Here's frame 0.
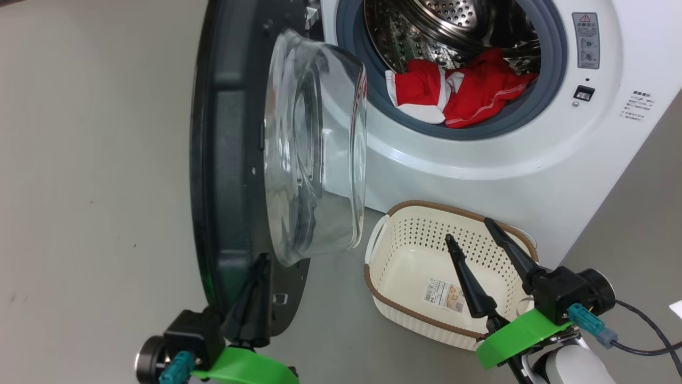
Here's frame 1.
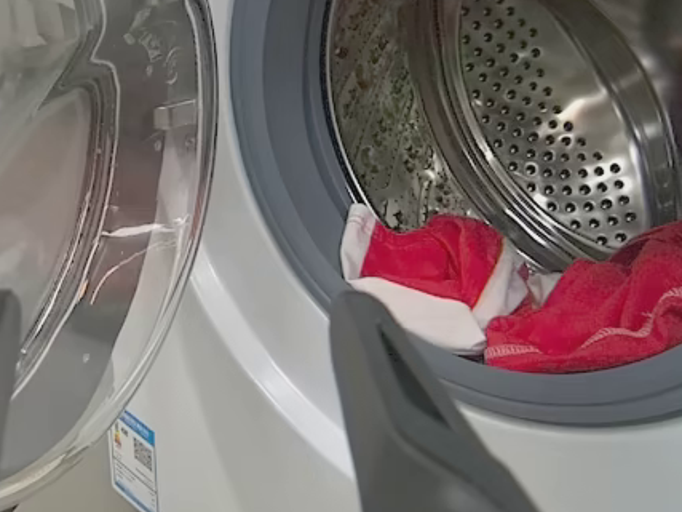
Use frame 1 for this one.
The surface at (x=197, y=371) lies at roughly 59.0 cm from the camera.
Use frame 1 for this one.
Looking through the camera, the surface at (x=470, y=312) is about 48.2 cm away.
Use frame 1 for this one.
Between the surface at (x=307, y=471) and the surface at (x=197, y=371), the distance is 11.2 cm.
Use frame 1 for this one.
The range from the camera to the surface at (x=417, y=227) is 56.9 cm.
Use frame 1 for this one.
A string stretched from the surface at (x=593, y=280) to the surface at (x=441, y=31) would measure 40.5 cm.
